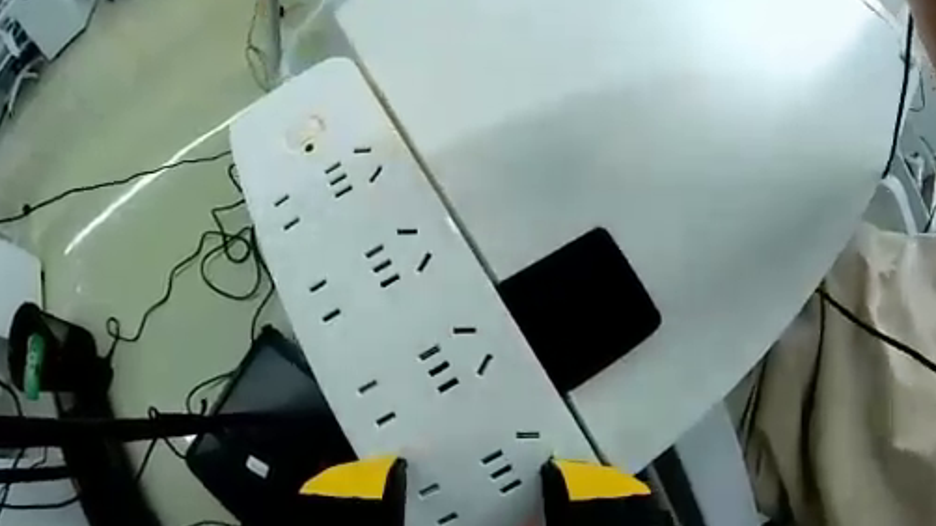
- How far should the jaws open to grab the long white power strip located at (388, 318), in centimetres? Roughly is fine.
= 7
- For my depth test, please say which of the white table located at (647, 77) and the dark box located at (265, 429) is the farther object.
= dark box
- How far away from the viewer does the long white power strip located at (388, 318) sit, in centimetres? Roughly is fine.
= 13
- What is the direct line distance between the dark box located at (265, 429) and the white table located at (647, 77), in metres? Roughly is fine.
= 0.89
